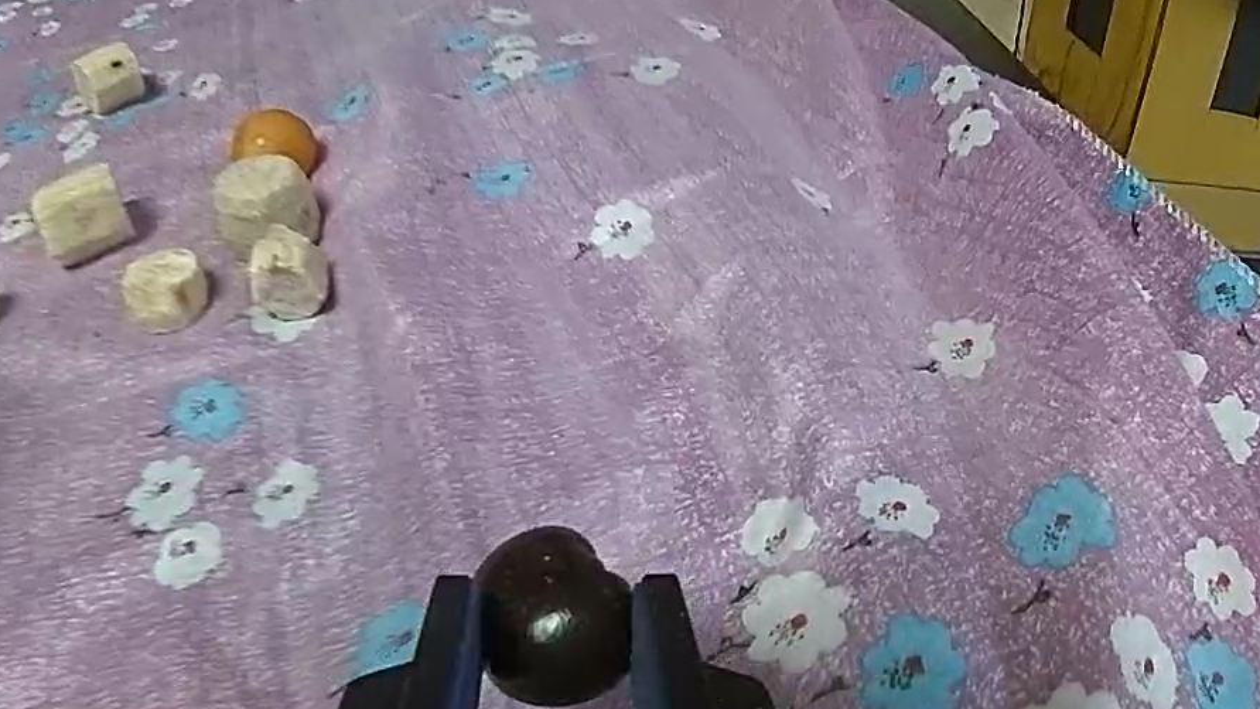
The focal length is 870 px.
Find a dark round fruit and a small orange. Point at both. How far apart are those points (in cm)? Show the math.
Dark round fruit: pixel (555, 612), depth ≈ 11.2 cm
Small orange: pixel (272, 132), depth ≈ 28.8 cm
Difference across the image ≈ 15.4 cm
Depth difference = 28.8 - 11.2 = 17.6 cm
Straight-line distance = sqrt(difference across the image^2 + depth difference^2) = sqrt(15.4^2 + 17.6^2) = 23.4 cm
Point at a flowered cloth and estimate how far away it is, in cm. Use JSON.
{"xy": [712, 273], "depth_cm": 23.6}
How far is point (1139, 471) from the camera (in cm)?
15.3
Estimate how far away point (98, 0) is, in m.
0.54
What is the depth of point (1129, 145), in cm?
102.9
